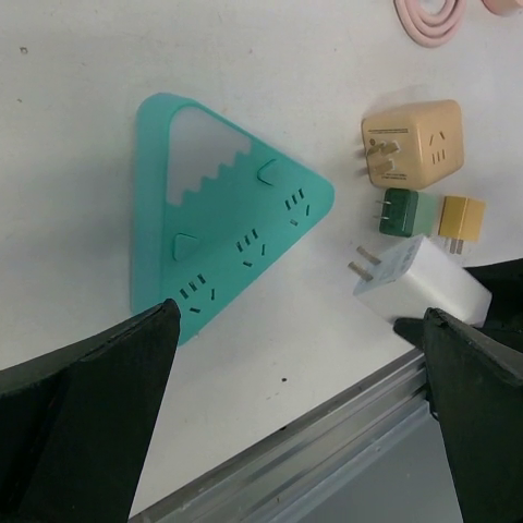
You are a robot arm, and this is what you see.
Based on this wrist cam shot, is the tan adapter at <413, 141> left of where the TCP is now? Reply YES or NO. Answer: NO.
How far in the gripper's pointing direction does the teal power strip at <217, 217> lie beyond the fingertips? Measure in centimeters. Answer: ~8.6 centimeters.
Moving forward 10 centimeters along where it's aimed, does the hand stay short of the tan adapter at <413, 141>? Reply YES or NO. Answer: YES.
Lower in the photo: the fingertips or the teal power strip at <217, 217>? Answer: The fingertips.
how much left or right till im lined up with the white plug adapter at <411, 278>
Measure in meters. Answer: 0.054 meters to the right.
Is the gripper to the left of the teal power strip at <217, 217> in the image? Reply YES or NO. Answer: NO.
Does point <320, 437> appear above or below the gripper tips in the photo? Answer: Below.
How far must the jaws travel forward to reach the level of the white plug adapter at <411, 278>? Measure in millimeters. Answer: ~53 millimeters.
